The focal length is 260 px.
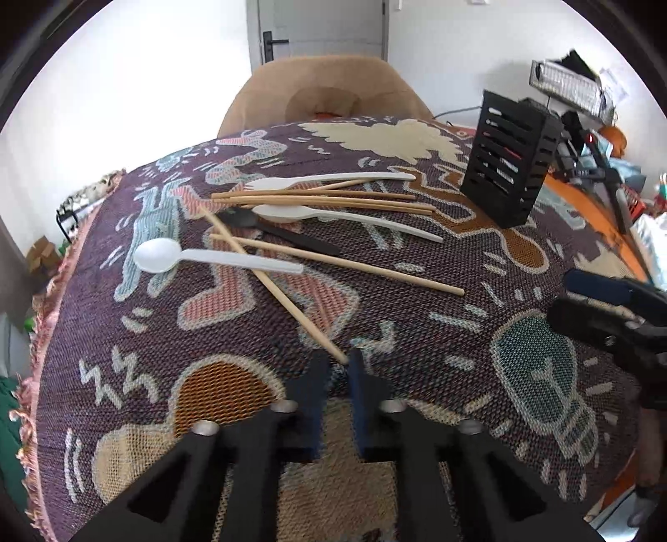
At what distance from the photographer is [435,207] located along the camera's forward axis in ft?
0.71

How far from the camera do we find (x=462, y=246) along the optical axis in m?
0.19

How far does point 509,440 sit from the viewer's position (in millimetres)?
96

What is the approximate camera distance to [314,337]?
0.14m

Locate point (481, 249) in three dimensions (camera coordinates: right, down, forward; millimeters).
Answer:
(120, -34, 186)

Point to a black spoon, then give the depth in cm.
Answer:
[275, 231], 19.0 cm

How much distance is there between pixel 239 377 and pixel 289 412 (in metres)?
0.06

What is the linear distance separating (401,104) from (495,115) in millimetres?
475

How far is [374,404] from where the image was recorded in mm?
84

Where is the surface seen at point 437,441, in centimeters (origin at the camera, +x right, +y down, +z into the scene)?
(3.0, 4.5, 6.2)

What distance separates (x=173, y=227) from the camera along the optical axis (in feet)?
0.69

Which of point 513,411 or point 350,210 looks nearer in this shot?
point 513,411

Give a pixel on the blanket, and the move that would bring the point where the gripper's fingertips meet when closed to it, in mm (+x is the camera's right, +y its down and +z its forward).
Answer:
(417,334), offset (46, -10, 8)

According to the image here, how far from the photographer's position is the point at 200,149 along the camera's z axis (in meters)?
0.37

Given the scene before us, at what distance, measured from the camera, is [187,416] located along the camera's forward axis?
10.7 cm

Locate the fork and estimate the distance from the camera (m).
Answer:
(319, 179), 0.240 m

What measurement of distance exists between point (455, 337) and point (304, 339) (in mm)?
86

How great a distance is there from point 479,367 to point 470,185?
0.648ft

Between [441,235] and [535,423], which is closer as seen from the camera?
[535,423]

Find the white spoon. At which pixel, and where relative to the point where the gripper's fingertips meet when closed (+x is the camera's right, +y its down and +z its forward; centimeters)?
[209,258], offset (-9.4, -5.8, 4.4)

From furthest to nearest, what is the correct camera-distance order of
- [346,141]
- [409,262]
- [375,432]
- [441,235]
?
[346,141]
[441,235]
[409,262]
[375,432]
